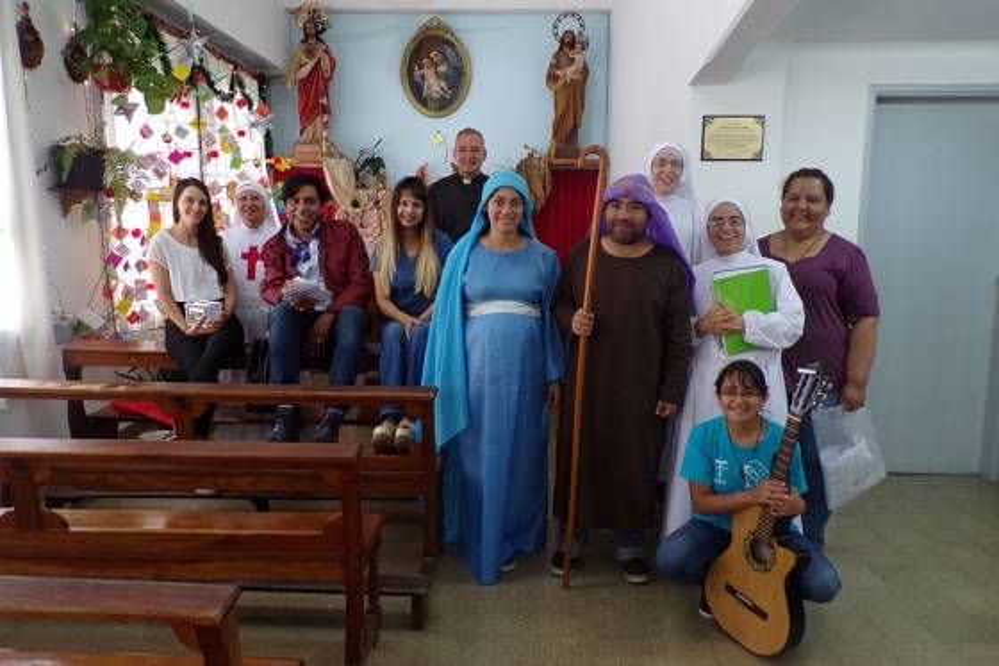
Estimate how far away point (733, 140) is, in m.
3.178
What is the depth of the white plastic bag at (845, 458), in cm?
240.8
